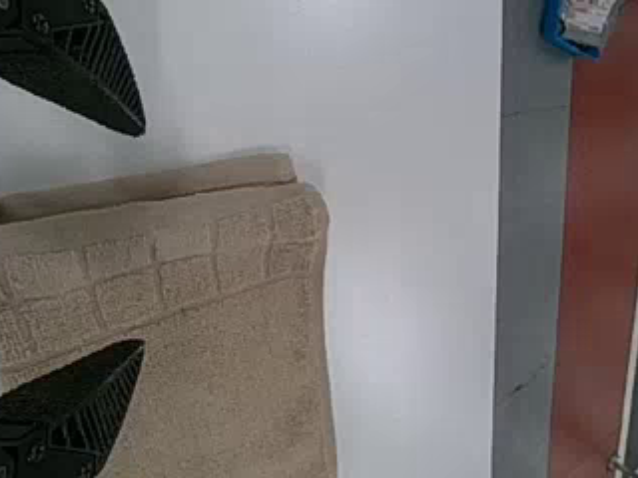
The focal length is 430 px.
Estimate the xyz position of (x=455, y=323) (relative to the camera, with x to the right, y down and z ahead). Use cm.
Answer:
(11.6, 7.2, 36.8)

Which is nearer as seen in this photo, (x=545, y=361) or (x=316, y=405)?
(x=316, y=405)

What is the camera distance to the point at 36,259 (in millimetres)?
184

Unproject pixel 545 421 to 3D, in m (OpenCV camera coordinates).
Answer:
(1.168, 0.943, 2.231)

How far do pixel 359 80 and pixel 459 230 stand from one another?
0.485ft

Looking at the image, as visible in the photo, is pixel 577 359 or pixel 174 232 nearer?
pixel 174 232

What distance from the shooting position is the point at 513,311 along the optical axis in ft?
6.130

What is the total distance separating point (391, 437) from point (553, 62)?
5.879 feet

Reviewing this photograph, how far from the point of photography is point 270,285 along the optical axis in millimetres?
261

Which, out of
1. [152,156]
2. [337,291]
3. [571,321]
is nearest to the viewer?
[152,156]

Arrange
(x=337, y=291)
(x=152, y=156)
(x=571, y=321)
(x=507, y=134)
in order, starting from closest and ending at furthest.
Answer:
(x=152, y=156) → (x=337, y=291) → (x=507, y=134) → (x=571, y=321)

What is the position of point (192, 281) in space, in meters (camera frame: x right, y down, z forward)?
(-0.069, 0.023, 0.233)

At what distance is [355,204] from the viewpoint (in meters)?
0.288

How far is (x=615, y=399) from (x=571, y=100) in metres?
1.990

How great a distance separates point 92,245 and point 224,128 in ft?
0.294

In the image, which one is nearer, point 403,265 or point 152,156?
point 152,156

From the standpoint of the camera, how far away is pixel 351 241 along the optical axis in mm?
294

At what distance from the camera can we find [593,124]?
1926 mm

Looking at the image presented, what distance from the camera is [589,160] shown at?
6.443 ft

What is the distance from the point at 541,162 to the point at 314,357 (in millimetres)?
1777

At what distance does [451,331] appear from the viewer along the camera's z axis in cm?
36.8

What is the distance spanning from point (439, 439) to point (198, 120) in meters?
0.341

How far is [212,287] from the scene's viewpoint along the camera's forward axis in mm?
241
